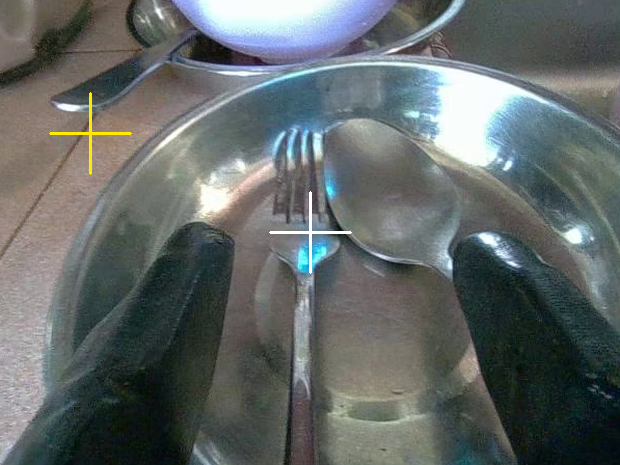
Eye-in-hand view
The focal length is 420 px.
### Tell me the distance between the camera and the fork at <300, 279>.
Its depth is about 134 mm.

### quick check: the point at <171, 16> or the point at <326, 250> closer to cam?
The point at <326, 250> is closest.

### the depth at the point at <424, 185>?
The camera is 148 mm from the point at <424, 185>.

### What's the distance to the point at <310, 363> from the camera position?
It's roughly 115 mm from the lens.

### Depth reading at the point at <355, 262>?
I'd estimate 143 mm.

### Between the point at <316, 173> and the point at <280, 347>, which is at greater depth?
The point at <316, 173> is further away.

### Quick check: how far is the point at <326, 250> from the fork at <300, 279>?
Just about 14 mm.

